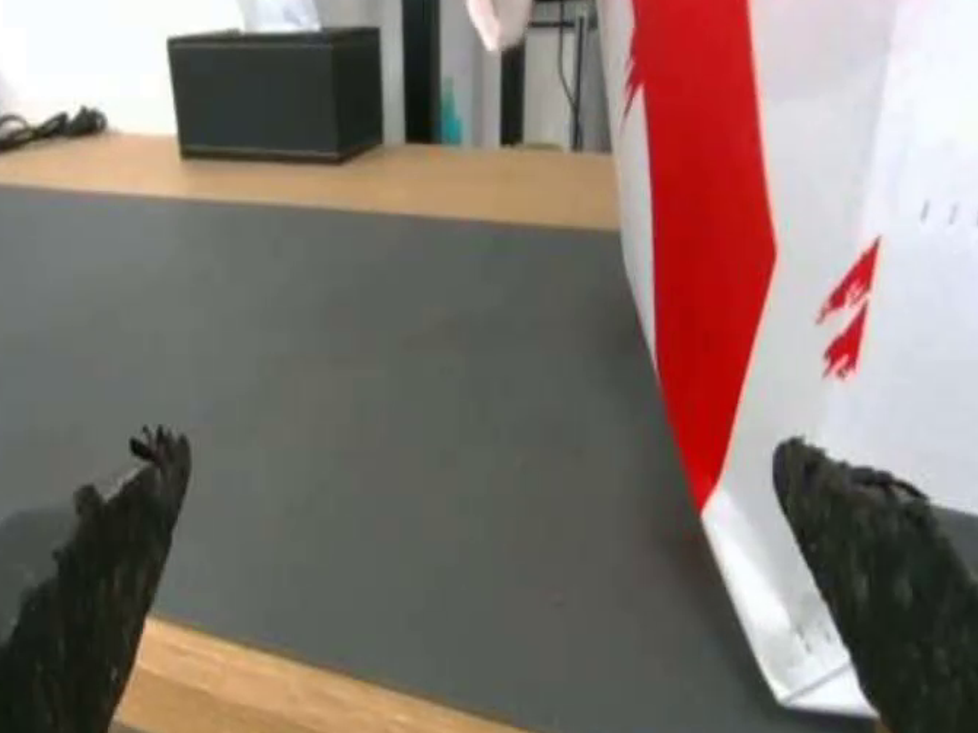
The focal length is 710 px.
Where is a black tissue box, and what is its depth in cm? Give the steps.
Location: (260, 96)
Endpoints: (175, 101), (381, 94)
Size in the image = sqrt((381 - 175)^2 + (101 - 94)^2) = 206 px
True size: about 22.8 cm
Depth = focal length * true size / size in the image = 710 * 22.8 / 206 = 78.6 cm
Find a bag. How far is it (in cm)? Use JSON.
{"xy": [867, 126], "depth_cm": 15.4}
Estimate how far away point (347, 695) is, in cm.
21.7
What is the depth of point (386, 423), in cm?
32.9
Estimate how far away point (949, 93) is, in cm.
14.5
